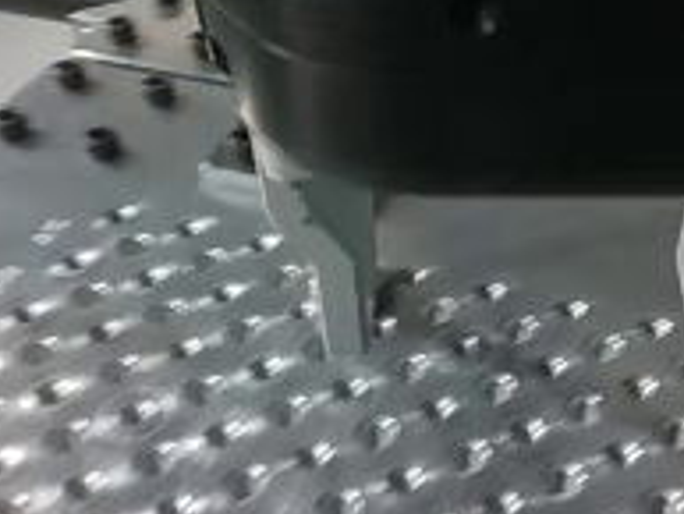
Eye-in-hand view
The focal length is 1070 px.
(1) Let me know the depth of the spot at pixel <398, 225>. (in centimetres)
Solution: The camera is 27.9 cm from the spot at pixel <398, 225>.
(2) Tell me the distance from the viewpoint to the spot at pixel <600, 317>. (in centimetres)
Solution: Roughly 24.8 cm from the viewpoint.
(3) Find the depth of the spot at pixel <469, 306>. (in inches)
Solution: 10.0 in.
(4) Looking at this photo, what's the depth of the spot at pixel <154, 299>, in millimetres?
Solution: Estimated at 262 mm.
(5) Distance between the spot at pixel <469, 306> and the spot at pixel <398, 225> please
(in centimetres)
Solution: I get 3.6 cm.
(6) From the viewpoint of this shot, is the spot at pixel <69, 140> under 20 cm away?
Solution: no
